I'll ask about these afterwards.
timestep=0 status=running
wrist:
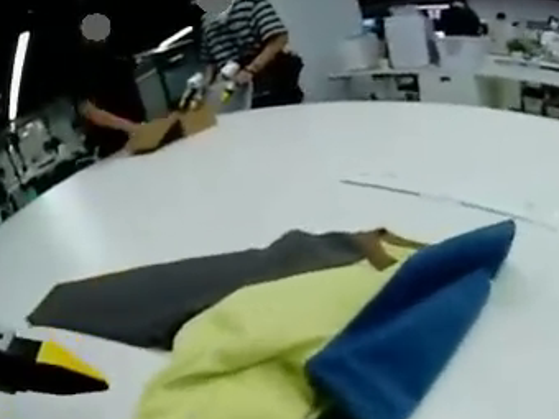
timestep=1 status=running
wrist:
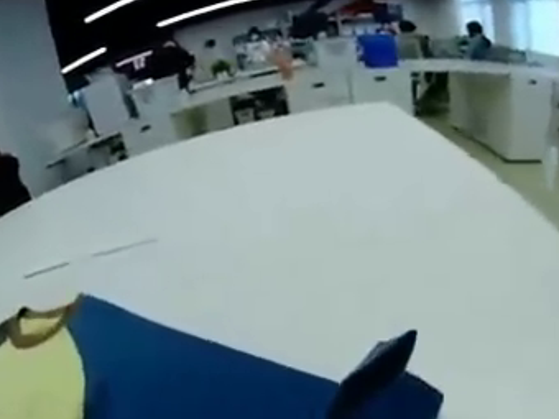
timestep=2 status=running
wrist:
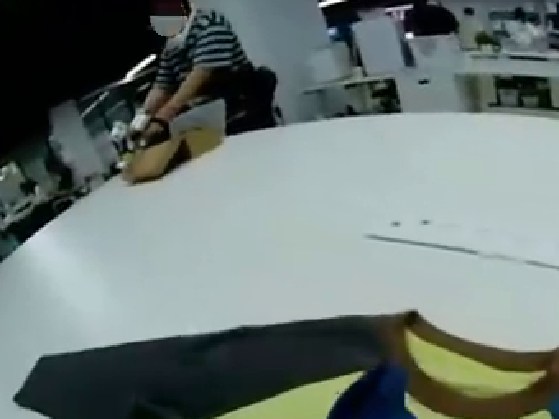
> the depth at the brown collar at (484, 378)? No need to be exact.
7in
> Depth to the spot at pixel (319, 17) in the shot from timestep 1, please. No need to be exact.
211in
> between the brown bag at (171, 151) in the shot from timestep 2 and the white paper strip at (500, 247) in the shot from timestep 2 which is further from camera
the brown bag
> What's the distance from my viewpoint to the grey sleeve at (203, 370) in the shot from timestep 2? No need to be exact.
10in
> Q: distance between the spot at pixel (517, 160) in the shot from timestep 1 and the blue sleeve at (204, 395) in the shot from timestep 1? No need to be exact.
115in
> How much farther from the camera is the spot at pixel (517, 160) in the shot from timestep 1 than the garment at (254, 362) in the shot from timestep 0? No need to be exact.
84in
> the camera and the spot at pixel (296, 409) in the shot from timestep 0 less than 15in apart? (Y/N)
Y
